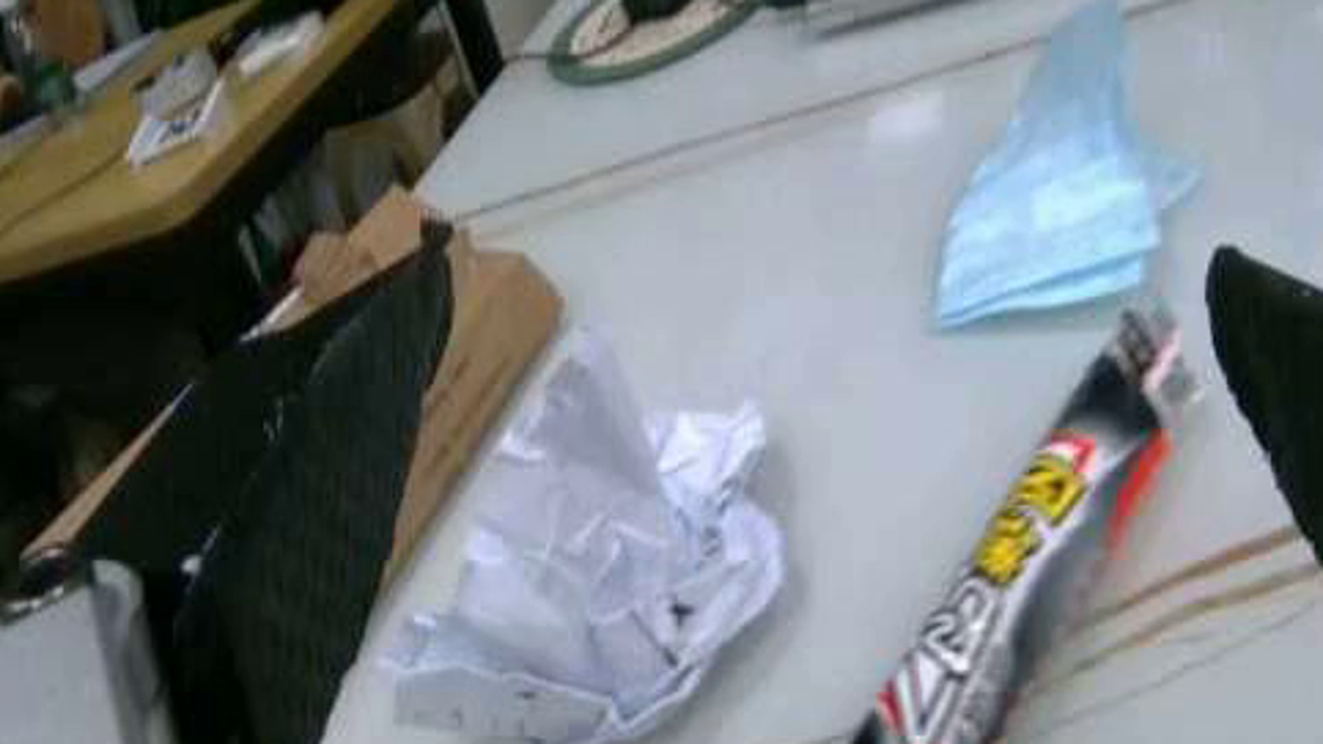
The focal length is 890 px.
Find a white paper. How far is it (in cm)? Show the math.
Position in the image: (624, 555)
Endpoints: (480, 513), (727, 638)
Span in pixels = √((727 - 480)² + (638 - 513)²) = 277 px
Real span ≈ 8.6 cm
Depth = focal length × real span / span in pixels = 890 × 8.6 / 277 = 27.6 cm
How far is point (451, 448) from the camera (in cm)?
41.3
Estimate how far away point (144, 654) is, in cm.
6.7
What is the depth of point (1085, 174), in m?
0.361
